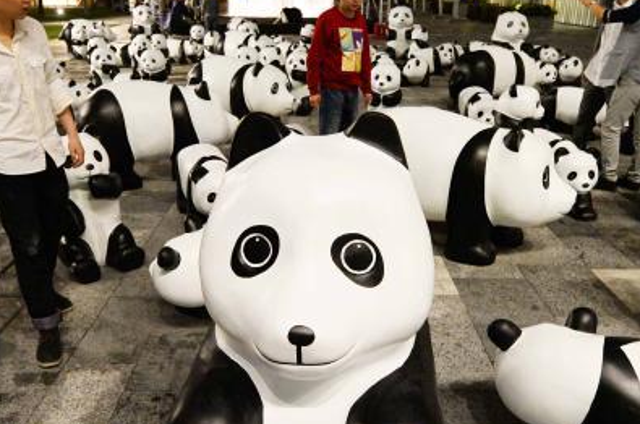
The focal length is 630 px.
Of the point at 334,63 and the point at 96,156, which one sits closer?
the point at 96,156

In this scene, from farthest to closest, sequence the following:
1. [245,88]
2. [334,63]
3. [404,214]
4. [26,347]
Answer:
[245,88] > [334,63] > [26,347] > [404,214]

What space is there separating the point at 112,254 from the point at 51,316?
1.26 m

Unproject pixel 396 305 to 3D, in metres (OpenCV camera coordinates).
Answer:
(0.19, 0.24, 1.63)

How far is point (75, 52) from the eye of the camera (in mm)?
14429

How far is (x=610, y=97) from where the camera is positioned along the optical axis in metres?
6.18

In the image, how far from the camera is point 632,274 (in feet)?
15.5

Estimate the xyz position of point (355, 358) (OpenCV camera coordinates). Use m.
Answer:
(0.09, 0.38, 1.63)

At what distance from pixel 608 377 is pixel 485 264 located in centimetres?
252

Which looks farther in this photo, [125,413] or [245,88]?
[245,88]

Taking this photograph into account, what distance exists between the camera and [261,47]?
10.8m

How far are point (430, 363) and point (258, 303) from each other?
66 centimetres

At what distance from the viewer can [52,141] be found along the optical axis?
3.25 m

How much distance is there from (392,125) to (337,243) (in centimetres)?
80

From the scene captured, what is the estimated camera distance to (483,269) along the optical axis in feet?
15.9

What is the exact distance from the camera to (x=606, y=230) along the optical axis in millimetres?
5580

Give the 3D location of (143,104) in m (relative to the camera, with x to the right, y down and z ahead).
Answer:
(-1.67, -1.01, 5.88)

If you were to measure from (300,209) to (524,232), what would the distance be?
4342 millimetres

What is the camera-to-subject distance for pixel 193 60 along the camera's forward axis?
14.4 m

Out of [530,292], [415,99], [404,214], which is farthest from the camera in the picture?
[415,99]

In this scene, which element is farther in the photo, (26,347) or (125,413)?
(26,347)

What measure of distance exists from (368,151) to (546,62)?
368 inches

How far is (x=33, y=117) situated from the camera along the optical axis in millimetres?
3097
